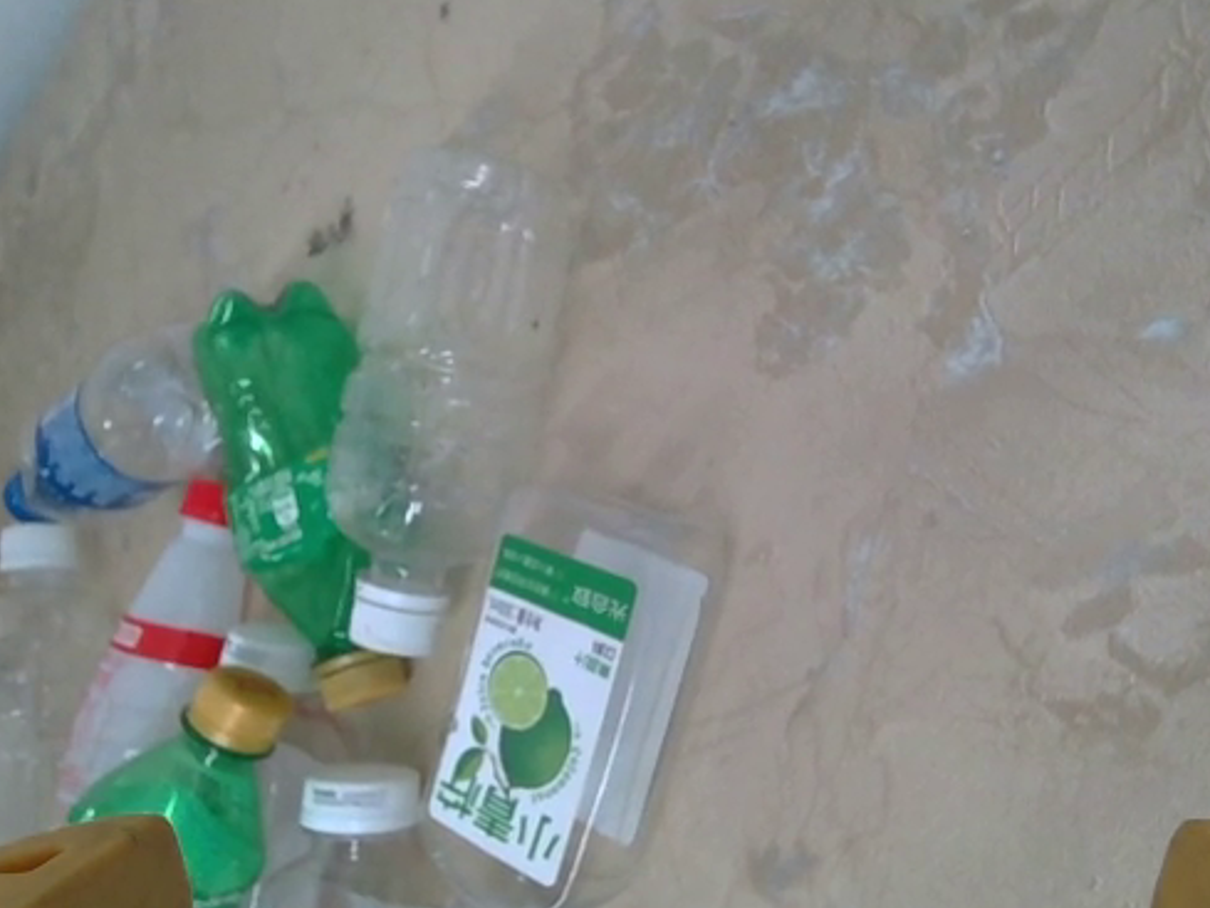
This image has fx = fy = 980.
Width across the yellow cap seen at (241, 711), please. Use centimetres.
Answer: It's about 2.9cm across.
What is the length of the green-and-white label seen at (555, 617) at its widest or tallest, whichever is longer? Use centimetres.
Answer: Somewhere around 9.1cm.
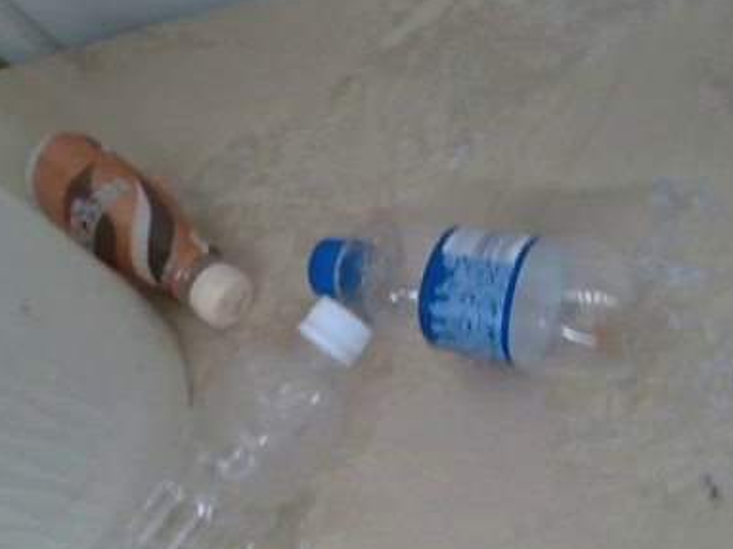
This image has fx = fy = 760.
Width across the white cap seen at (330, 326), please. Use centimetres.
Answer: It's about 2.1cm across.
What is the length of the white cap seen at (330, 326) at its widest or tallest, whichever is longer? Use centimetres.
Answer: Somewhere around 3.0cm.
